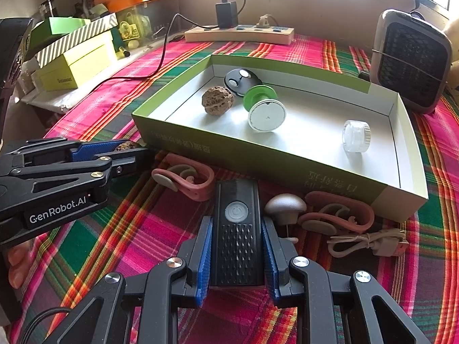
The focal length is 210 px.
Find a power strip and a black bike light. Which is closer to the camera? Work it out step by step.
Power strip: pixel (239, 34), depth ≈ 38.1 cm
Black bike light: pixel (237, 231), depth ≈ 10.6 cm
Depths: 10.6 < 38.1
Closer to the camera: black bike light
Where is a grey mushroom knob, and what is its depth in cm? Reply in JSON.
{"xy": [285, 207], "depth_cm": 11.3}
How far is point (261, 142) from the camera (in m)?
0.177
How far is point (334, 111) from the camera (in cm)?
20.1
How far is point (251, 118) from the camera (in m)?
0.172
